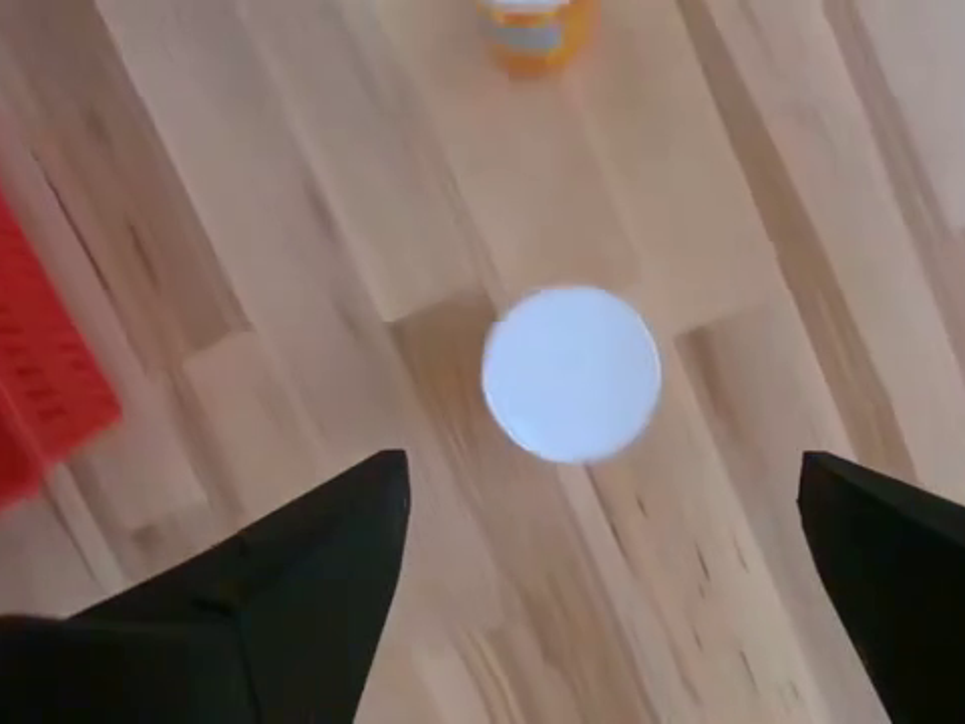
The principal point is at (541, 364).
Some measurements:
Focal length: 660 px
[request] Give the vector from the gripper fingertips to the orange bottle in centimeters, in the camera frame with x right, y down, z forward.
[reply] (-1.4, -11.0, 6.9)
